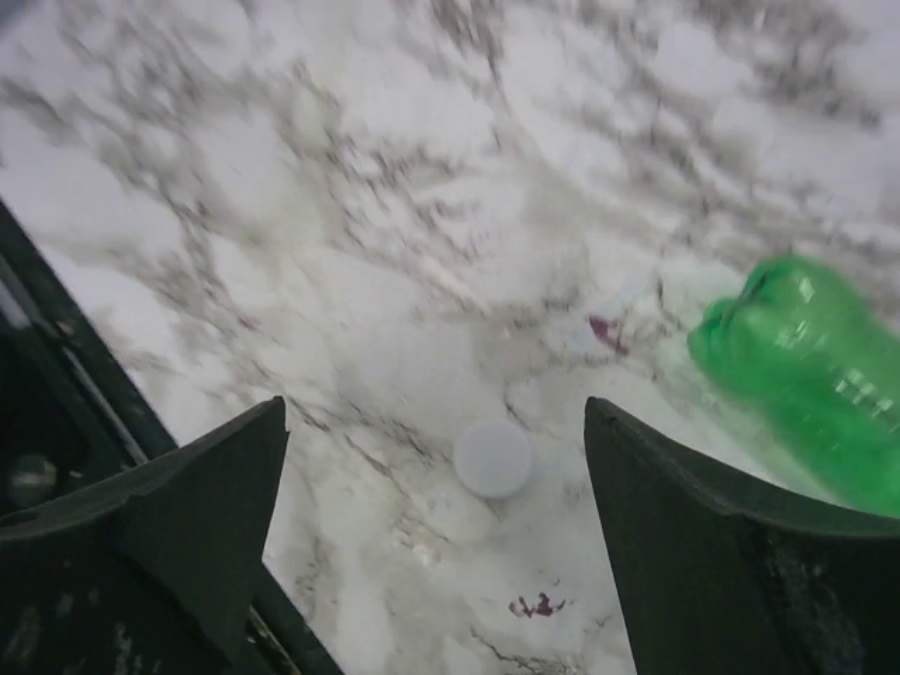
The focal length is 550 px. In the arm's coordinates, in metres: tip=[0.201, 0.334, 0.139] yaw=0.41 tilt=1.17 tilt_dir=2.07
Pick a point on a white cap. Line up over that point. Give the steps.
White cap: pixel (492, 456)
Where the gripper would land: (498, 455)
Offset right in the picture ≈ -0.003 m
Offset up in the picture ≈ -0.001 m
Picture right, in the arm's axes = (cos(yaw), sin(yaw)) = (cos(0.41), sin(0.41)) = (0.917, 0.399)
Picture up, in the arm's axes = (-sin(yaw), cos(yaw)) = (-0.399, 0.917)
Move = offset right × picture right + offset up × picture up = -0.003 × (0.917, 0.399) + (-0.001) × (-0.399, 0.917) = (-0.002, -0.002) m
Goal = tip + move = (0.201, 0.334) + (-0.002, -0.002) = (0.199, 0.332) m
Length of the move = √((-0.002)² + (-0.002)²) = 0.003 m
Lined up before moving (within 0.02 m)? 0.003 < 0.02, so yes
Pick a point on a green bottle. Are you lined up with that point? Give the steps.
Green bottle: pixel (798, 348)
Where the gripper would land: (498, 455)
Offset right in the picture ≈ 0.120 m
Offset up in the picture ≈ 0.030 m
Picture right, in the arm's axes = (cos(yaw), sin(yaw)) = (cos(0.41), sin(0.41)) = (0.917, 0.399)
Picture up, in the arm's axes = (-sin(yaw), cos(yaw)) = (-0.399, 0.917)
Move = offset right × picture right + offset up × picture up = 0.120 × (0.917, 0.399) + 0.030 × (-0.399, 0.917) = (0.098, 0.075) m
Goal = tip + move = (0.201, 0.334) + (0.098, 0.075) = (0.299, 0.409) m
Length of the move = √(0.098² + 0.075²) = 0.123 m
Lined up (within 0.02 m)? 0.123 ≥ 0.02, so no
